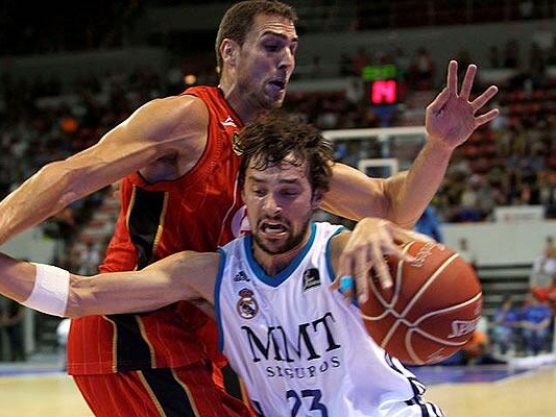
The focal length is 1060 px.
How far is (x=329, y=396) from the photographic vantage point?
3.22 meters

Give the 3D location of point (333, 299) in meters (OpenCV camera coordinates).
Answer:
(0.17, 0.28, 3.21)

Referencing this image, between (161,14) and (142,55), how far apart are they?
3.81 feet

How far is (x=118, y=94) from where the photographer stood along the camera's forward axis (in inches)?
937

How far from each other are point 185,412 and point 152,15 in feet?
73.9

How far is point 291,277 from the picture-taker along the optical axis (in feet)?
10.8

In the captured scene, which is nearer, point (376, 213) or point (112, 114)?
point (376, 213)

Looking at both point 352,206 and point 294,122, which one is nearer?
point 294,122

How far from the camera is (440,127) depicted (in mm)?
3973

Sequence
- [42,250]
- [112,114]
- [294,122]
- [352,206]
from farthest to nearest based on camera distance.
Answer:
[112,114] → [42,250] → [352,206] → [294,122]

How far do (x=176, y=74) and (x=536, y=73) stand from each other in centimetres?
792

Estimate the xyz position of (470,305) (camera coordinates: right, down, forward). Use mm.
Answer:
(546, 276, 2999)

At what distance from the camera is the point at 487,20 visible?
22917mm

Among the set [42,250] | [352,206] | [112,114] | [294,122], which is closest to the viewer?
[294,122]

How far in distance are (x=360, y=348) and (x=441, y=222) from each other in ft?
47.0

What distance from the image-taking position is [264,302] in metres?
3.32

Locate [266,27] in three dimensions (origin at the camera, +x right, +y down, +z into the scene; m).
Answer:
(-0.04, -0.68, 3.95)

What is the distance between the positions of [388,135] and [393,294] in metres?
9.55

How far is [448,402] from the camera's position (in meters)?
9.45

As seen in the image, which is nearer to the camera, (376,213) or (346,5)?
(376,213)

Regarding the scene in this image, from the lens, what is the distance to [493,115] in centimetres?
397

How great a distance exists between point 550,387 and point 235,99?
7851 millimetres

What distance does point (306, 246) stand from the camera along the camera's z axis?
3.35 metres
